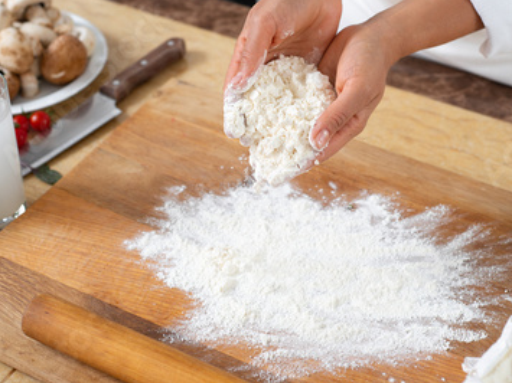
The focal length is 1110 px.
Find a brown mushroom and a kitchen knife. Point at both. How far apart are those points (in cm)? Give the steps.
Brown mushroom: pixel (64, 59), depth ≈ 121.7 cm
Kitchen knife: pixel (100, 105), depth ≈ 121.9 cm
Difference in the image plane ≈ 6.4 cm
Depth difference = 121.9 - 121.7 = 0.2 cm
Distance = √(difference in the image plane² + depth difference²) = √(6.4² + 0.2²) = 6.4 cm
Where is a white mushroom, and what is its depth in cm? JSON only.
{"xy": [13, 51], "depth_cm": 119.0}
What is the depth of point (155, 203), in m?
1.10
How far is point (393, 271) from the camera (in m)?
1.04
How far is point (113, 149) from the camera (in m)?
1.16
